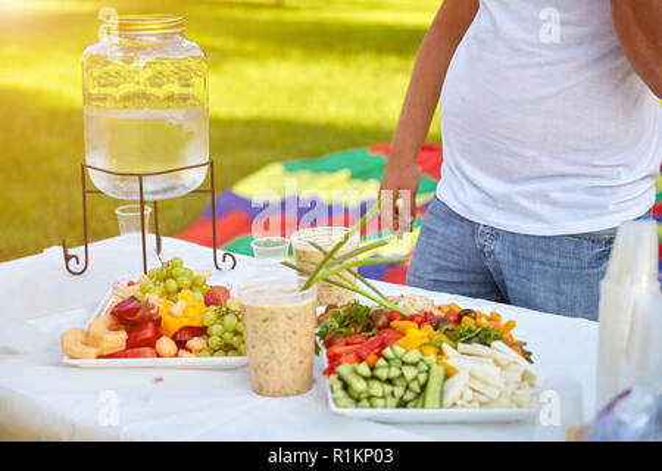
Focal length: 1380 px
Quick check: width of the plastic cup near (x=278, y=334)? [m] 0.09 meters
Can I get the width of the glass beverage dispenser near (x=146, y=108)? [m] 0.20 meters
Report the depth value at the white serving plate near (x=434, y=414). [m] 1.65 meters
What's the overall length of the plastic cup near (x=278, y=334)? [m] 0.15 meters
Need to know how long the glass beverage dispenser near (x=146, y=108) is before moving on. [m] 0.30 meters
If I'm looking through this camera, how far away is the glass beverage dispenser near (x=146, y=108)? [m] 2.24 meters
